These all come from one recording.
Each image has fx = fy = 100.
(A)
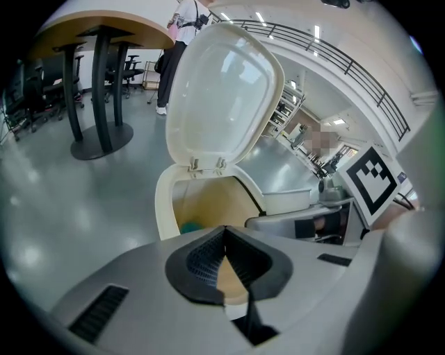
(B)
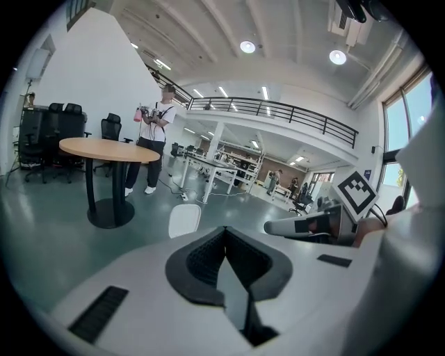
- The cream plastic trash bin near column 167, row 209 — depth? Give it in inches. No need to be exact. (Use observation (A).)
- 6 in.
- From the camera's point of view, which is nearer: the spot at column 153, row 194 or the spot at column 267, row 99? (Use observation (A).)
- The spot at column 267, row 99.
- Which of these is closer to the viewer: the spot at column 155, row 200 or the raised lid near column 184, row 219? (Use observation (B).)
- The raised lid near column 184, row 219.
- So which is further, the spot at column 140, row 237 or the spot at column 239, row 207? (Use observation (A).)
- The spot at column 140, row 237.
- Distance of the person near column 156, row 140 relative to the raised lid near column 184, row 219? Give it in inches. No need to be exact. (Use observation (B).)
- 54 in.
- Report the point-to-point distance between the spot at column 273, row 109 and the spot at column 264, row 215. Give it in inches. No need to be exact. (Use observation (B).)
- 145 in.
